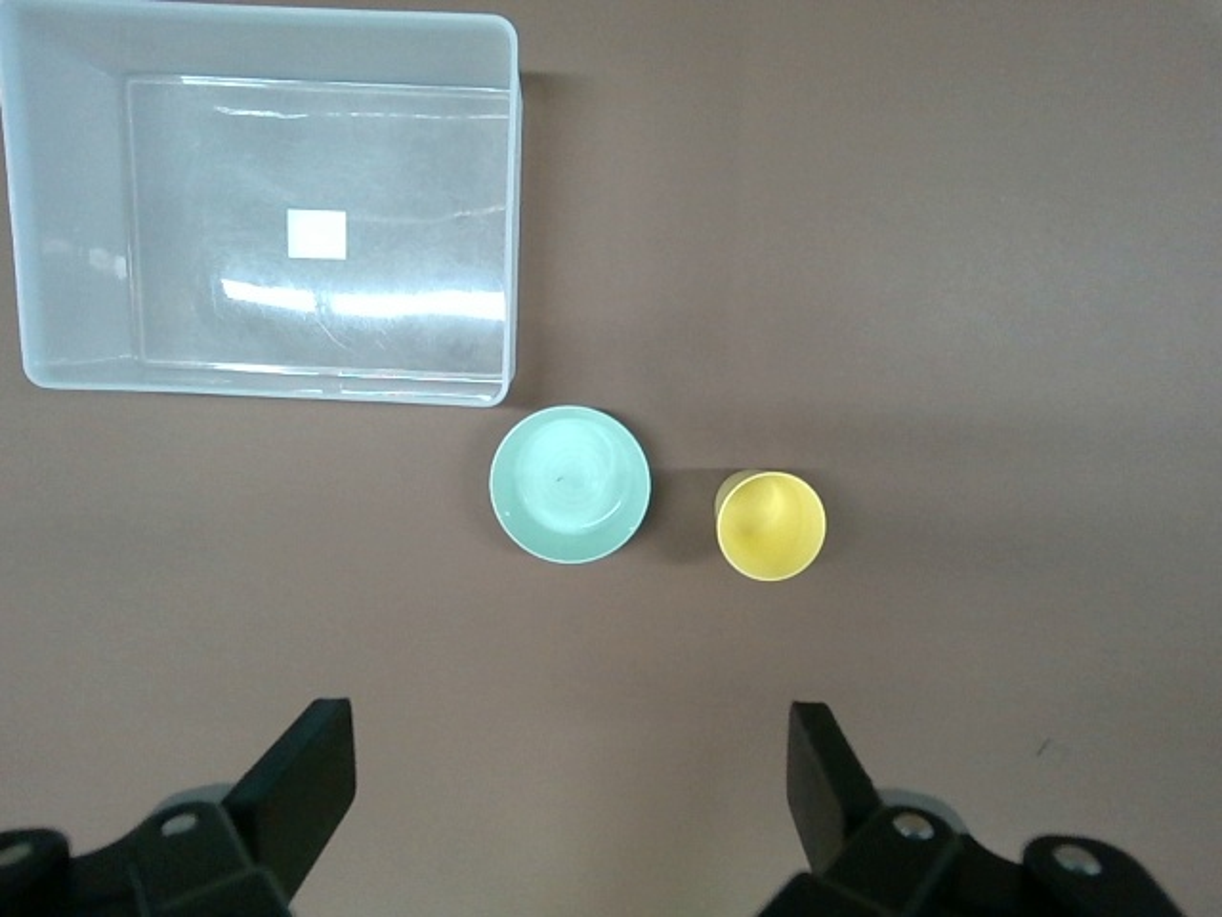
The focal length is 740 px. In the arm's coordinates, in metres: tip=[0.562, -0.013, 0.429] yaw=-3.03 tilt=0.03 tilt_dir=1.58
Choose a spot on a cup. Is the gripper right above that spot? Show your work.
Cup: pixel (770, 514)
Going straight down, the gripper lands at: (606, 482)
Error right in the image ≈ 0.129 m
Error up in the image ≈ -0.027 m
Image right, in the arm's axes = (cos(yaw), sin(yaw)) = (cos(-3.03), sin(-3.03)) = (-0.994, -0.111)
Image up, in the arm's axes = (-sin(yaw), cos(yaw)) = (0.111, -0.994)
Move = error right × image right + error up × image up = 0.129 × (-0.994, -0.111) + (-0.027) × (0.111, -0.994) = (-0.131, 0.013) m
Goal = tip + move = (0.562, -0.013) + (-0.131, 0.013) = (0.431, 0.000) m
Distance to move = √((-0.131)² + 0.013²) = 0.132 m
Lined up (within 0.02 m)? 0.132 ≥ 0.02, so no
